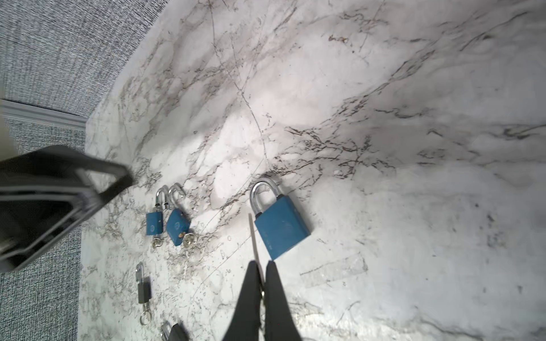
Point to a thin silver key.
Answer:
(252,236)

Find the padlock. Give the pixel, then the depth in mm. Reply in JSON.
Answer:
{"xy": [281, 227], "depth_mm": 170}

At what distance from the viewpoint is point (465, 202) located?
0.375 ft

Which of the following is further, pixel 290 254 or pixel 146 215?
pixel 146 215

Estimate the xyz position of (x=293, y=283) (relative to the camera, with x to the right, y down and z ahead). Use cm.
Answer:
(2.6, 10.3, 17.5)

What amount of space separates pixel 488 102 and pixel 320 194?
0.380 feet

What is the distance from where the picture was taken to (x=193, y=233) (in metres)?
0.268

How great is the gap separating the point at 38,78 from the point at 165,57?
0.509m

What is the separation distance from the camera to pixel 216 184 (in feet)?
0.820

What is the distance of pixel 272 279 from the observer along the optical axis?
0.078m

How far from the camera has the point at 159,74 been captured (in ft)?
1.228

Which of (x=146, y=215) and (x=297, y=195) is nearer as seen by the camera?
(x=297, y=195)

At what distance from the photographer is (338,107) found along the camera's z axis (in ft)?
0.538

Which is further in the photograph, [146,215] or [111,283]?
[111,283]

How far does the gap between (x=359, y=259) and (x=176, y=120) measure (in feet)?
1.039

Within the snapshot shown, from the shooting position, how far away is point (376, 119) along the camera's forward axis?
0.146 metres

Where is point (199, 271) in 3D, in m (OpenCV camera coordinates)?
(-0.089, 0.136, 0.257)

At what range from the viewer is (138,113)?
1.391 ft

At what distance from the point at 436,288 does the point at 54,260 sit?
95.7cm
